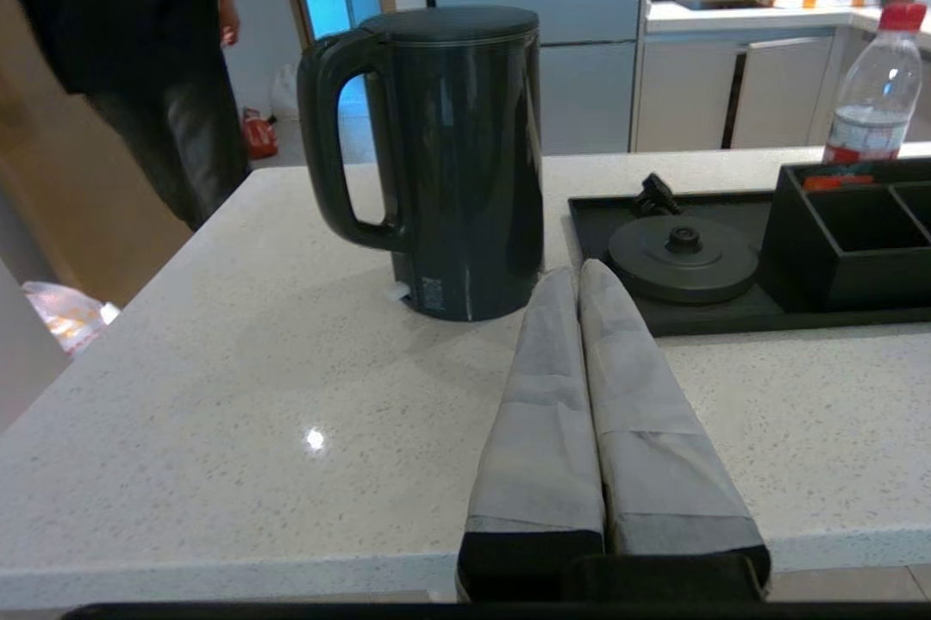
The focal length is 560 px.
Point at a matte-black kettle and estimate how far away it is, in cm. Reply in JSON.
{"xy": [444, 58], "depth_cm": 36.1}
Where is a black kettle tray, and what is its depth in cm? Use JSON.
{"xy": [774, 308], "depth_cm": 48.1}
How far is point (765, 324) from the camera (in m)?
0.46
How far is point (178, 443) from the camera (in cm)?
38.3
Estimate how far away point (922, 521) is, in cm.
32.1
